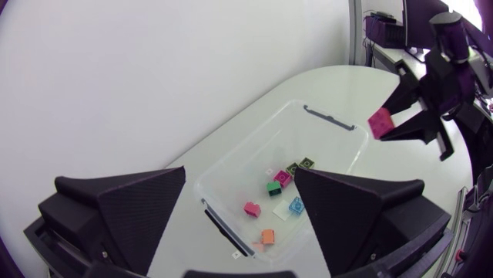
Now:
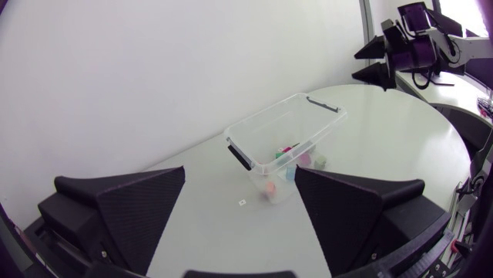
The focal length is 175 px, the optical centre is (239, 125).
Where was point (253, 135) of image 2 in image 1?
[236, 176]
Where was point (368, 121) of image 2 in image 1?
[368, 117]
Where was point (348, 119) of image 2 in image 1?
[344, 115]
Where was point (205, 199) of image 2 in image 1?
[190, 252]
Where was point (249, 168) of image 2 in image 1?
[248, 255]
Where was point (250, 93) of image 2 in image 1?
[218, 94]
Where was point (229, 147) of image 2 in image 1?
[206, 211]
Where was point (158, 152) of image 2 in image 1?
hidden
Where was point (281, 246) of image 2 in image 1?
out of view
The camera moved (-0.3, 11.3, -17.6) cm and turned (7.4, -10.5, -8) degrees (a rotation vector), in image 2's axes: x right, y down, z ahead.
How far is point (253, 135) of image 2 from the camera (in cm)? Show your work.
In image 1: (236, 176)
Lens distortion: small
Corrected for the turn = (236, 176) rotated by (-7.4, 10.5, 8) degrees = (260, 204)
Shift in y = 204 - 135 = 69 px
Pixels from centre = 204 - 125 = 79 px
Depth = (focal length * move down - pixels from centre * move ahead) / shift = (175 * 11.3 - 79 * (-17.6)) / 69 = (1977.5 - (-1390.4)) / 69 = 3367.9 / 69 = 48.8 cm
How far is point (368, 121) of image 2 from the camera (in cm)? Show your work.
In image 1: (368, 117)
Lens distortion: too large to triangulate
Depth by eye ~ 56.9 cm
